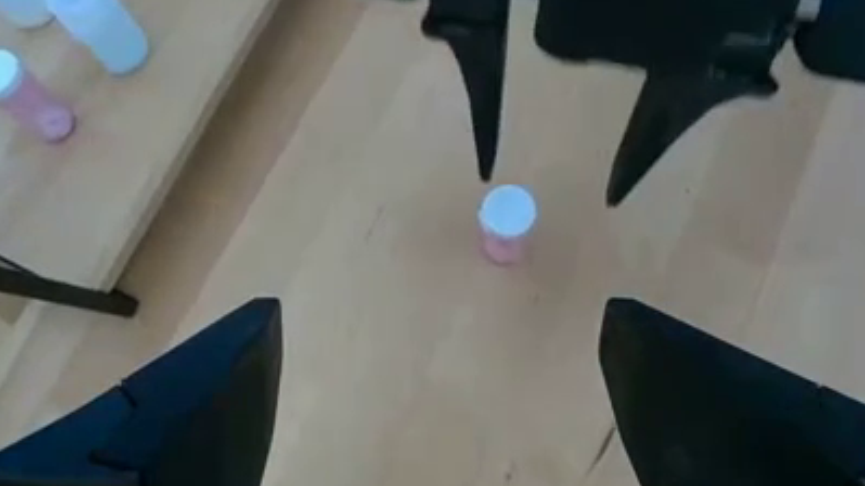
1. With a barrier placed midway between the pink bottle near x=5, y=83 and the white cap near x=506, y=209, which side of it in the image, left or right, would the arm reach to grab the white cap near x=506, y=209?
right
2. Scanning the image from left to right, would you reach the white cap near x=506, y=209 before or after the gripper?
after
